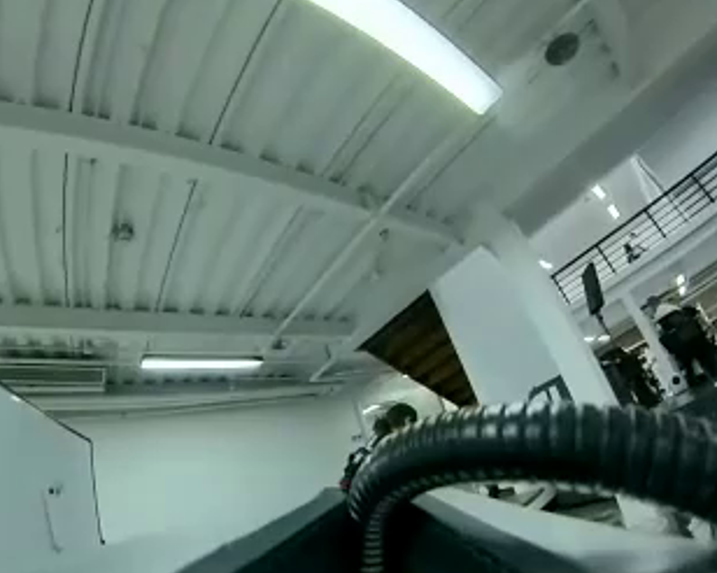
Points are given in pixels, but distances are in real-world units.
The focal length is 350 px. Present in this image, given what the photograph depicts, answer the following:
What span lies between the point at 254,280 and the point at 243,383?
1981 millimetres

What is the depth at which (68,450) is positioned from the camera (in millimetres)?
1338

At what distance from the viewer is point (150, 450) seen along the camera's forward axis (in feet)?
10.906

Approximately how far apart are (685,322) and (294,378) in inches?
185.64

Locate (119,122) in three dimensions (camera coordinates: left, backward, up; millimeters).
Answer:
(1173, -1487, 835)

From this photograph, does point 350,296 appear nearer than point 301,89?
No

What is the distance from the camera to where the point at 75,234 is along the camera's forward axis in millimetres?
1908

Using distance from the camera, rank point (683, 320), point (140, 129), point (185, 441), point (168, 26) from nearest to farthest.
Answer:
point (168, 26) < point (140, 129) < point (683, 320) < point (185, 441)

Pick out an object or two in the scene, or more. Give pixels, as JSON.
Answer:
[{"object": "hose", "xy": [606, 453]}]

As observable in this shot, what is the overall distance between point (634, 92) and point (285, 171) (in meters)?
2.507

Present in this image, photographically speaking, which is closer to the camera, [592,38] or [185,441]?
[592,38]

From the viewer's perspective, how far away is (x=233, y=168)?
1791mm

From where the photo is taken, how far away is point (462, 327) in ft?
10.538

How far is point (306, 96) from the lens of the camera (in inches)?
69.35

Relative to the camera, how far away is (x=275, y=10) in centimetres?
135.0

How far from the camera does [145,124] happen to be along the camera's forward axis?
1.564 metres

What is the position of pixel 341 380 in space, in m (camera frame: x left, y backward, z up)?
(0.255, -4.954, -1.366)

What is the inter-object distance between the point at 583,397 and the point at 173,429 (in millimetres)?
4119
